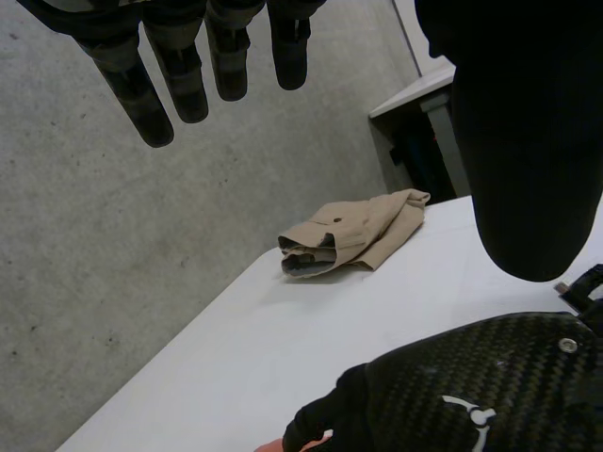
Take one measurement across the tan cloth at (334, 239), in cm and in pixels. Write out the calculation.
Real size ≈ 25.0 cm
Endpoints: (280, 249), (420, 224)
Apparent size = √((420 − 280)² + (249 − 224)²) = 142 px
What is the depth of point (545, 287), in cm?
37.3
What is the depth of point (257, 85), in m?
1.109
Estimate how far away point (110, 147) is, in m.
0.710
